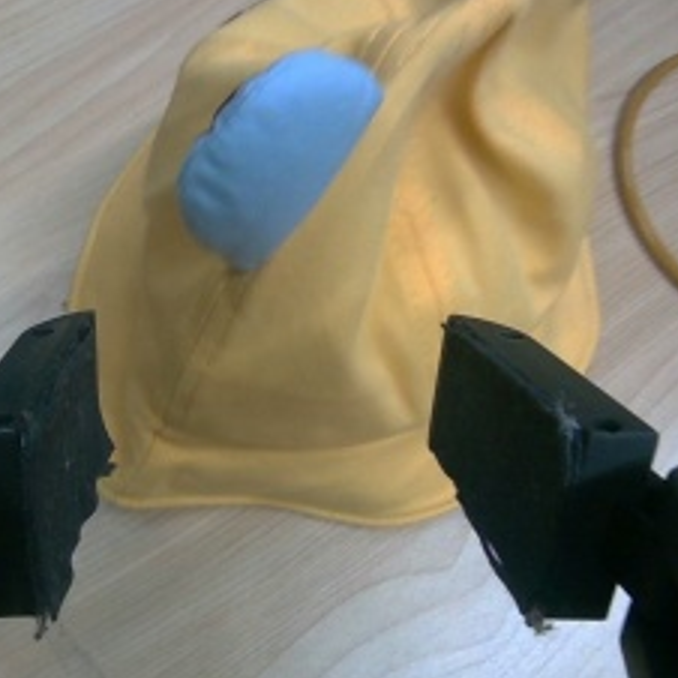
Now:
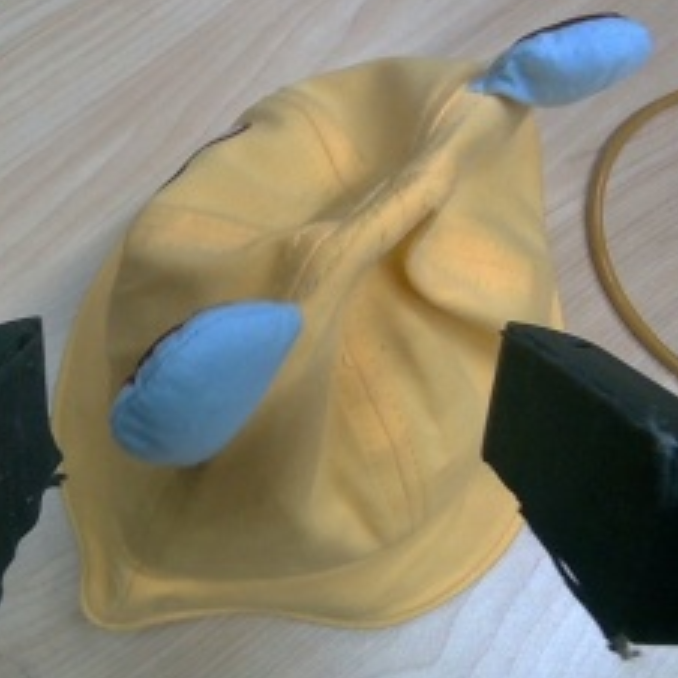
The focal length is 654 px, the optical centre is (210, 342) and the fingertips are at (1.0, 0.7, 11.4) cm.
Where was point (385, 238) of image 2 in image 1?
[466, 34]
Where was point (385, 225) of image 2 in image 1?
[468, 18]
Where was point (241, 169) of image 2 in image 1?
[297, 13]
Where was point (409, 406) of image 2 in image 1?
[456, 263]
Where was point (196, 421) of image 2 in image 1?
[274, 171]
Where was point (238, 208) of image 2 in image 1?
[298, 42]
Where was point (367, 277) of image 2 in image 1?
[428, 113]
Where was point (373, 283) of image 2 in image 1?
[432, 123]
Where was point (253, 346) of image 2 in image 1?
[340, 95]
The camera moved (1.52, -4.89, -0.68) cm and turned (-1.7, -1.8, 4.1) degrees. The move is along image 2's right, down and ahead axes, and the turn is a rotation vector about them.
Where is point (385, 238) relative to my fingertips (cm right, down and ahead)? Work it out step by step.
Match in image 1: (466, 34)
Lens distortion: small
Without the rotation = (466, 34) rotated by (1.7, 1.8, -4.1) degrees = (470, -13)
Shift in y = -13 - 238 = -251 px
Pixels from centre = -13 - 342 = -355 px
Depth = (focal length * move down - pixels from centre * move ahead) / shift = (654 * (-4.89) - (-355) * (-0.68)) / (-251) = (-3198.06 - 241.4) / (-251) = -3439.46 / (-251) = 13.7 cm
Right of the camera = (x - centre x) * depth / focal length = (385 - 210) * 13.7 / 654 = 3.7 cm
Down from the camera = (y - centre y) * depth / focal length = (238 - 342) * 13.7 / 654 = -2.2 cm
From the fingertips = (right, down, depth) - fingertips = (3.7, -2.2, 13.7) - (1.0, 0.7, 11.4) = (2.7, -2.9, 2.3) cm
Between the fingers? no
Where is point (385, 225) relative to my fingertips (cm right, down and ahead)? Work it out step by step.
Match in image 1: (468, 18)
Lens distortion: small
Without the rotation = (468, 18) rotated by (1.7, 1.8, -4.1) degrees = (471, -30)
Shift in y = -30 - 225 = -255 px
Pixels from centre = -30 - 342 = -372 px
Depth = (focal length * move down - pixels from centre * move ahead) / shift = (654 * (-4.89) - (-372) * (-0.68)) / (-255) = (-3198.06 - 252.96) / (-255) = -3451.02 / (-255) = 13.5 cm
Right of the camera = (x - centre x) * depth / focal length = (385 - 210) * 13.5 / 654 = 3.6 cm
Down from the camera = (y - centre y) * depth / focal length = (225 - 342) * 13.5 / 654 = -2.4 cm
From the fingertips = (right, down, depth) - fingertips = (3.6, -2.4, 13.5) - (1.0, 0.7, 11.4) = (2.6, -3.1, 2.1) cm
Between the fingers? no
